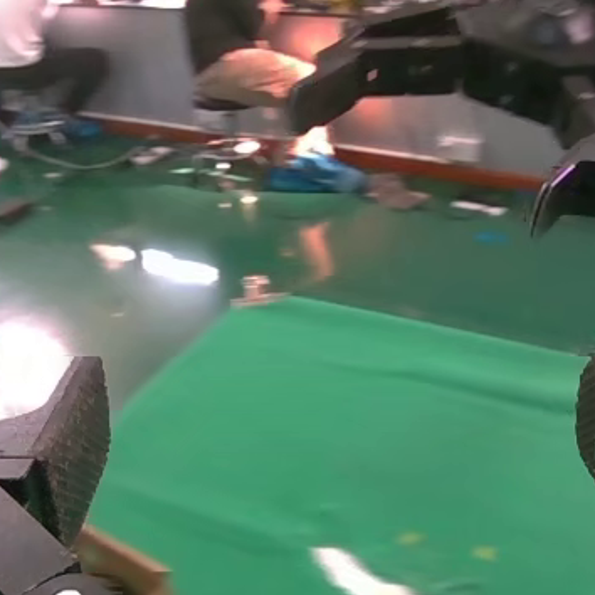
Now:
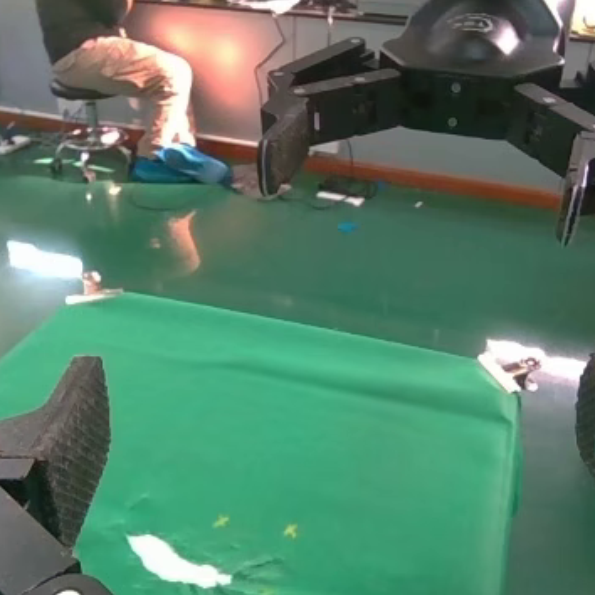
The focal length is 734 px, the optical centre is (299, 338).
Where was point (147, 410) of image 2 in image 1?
[322, 417]
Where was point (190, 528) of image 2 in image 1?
[377, 544]
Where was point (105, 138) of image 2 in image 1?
[240, 148]
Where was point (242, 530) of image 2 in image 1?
[433, 549]
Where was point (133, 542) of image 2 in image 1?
[315, 554]
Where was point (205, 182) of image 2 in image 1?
[340, 191]
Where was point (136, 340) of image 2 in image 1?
[306, 344]
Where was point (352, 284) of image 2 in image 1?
[491, 296]
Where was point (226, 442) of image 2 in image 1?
[407, 454]
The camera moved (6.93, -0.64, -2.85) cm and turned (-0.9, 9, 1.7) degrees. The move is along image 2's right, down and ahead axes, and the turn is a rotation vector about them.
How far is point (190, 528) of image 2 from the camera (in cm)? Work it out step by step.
Same point in image 1: (377, 544)
Lens distortion: small
Without the rotation = (377, 544) rotated by (0.9, -9, -1.7) degrees = (267, 530)
Shift in x = 267 - 190 = 77 px
Pixels from centre = 267 - 299 = -32 px
Depth = (focal length * move right - pixels from centre * move ahead) / shift = (734 * 6.93 - (-32) * (-2.85)) / 77 = (5086.62 - 91.2) / 77 = 4995.42 / 77 = 64.9 cm
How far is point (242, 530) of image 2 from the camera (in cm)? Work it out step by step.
Same point in image 1: (433, 549)
Lens distortion: small
Without the rotation = (433, 549) rotated by (0.9, -9, -1.7) degrees = (322, 531)
Shift in x = 322 - 242 = 80 px
Pixels from centre = 322 - 299 = 23 px
Depth = (focal length * move right - pixels from centre * move ahead) / shift = (734 * 6.93 - 23 * (-2.85)) / 80 = (5086.62 - (-65.55)) / 80 = 5152.17 / 80 = 64.4 cm
